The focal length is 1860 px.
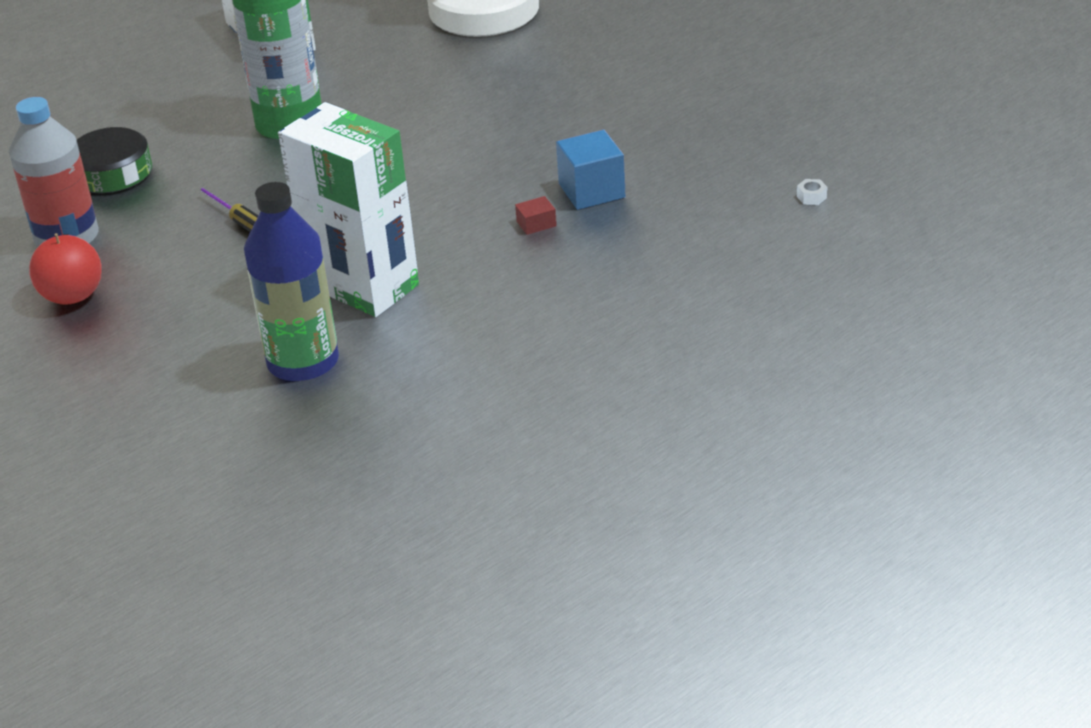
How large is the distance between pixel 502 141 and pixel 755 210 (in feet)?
0.981

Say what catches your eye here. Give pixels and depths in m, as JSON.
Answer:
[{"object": "bottle", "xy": [50, 176], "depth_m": 1.810}]

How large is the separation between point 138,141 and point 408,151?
28.4 cm

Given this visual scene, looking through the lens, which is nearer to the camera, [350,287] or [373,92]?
[350,287]

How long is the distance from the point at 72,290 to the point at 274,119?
0.342 metres

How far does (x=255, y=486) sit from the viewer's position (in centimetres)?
156.9

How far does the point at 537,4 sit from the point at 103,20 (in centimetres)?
53.0

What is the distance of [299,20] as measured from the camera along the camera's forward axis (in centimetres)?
194.2

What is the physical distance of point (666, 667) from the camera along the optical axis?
1.382 meters

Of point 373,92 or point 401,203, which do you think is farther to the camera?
point 373,92

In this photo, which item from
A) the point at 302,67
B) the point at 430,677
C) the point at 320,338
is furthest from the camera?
the point at 302,67

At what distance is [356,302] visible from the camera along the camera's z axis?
5.747 feet

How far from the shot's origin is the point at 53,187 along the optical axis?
5.964ft

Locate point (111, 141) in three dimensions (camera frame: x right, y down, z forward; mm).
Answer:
(-458, -234, 1959)

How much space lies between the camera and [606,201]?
1.873 meters

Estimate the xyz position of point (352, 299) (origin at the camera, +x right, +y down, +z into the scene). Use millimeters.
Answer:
(-182, -61, 1754)

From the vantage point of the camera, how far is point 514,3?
215.2 cm

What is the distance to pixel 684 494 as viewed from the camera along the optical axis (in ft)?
5.013
